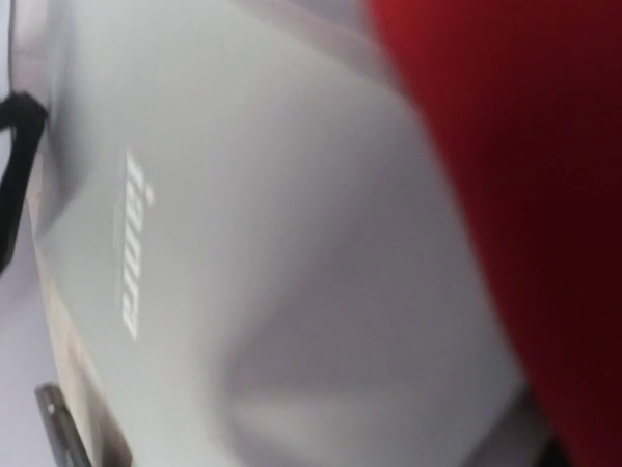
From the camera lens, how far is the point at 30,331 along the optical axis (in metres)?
0.494

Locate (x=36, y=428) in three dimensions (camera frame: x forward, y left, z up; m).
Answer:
(0.462, 0.266, -0.190)

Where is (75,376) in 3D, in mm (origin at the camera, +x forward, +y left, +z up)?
(395, 189, -115)

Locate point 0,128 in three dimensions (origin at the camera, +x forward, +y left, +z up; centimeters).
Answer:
(20.3, 13.2, 4.5)

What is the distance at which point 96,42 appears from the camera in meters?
0.139

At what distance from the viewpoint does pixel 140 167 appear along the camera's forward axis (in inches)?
4.76

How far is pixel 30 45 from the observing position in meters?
0.238

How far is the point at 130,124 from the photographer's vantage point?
0.403 ft

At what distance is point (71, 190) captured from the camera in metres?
0.183

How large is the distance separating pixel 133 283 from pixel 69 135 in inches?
2.81

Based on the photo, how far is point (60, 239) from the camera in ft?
0.689

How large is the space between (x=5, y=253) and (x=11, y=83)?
10.4 cm

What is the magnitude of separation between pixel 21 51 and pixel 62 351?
10.48 inches

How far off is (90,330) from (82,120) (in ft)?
0.260

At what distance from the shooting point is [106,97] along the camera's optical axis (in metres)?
0.136

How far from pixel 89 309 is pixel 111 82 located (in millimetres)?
92

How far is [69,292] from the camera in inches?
8.21

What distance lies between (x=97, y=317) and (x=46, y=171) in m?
0.084
